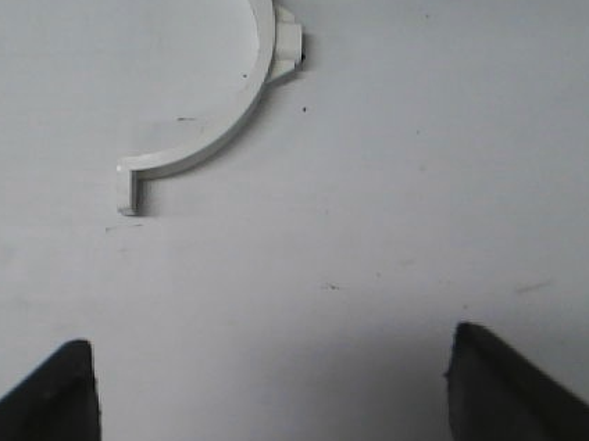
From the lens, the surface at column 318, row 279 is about 28.9 cm away.
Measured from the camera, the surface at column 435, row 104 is 30.5 cm away.
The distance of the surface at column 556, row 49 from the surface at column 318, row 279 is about 15.1 cm.
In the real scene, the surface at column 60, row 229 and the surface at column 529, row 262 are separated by 19.9 cm, point to point.
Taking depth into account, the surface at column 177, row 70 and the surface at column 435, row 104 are 11.5 cm apart.
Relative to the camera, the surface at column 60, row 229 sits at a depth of 28.2 cm.
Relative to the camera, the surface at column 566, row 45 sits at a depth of 31.5 cm.
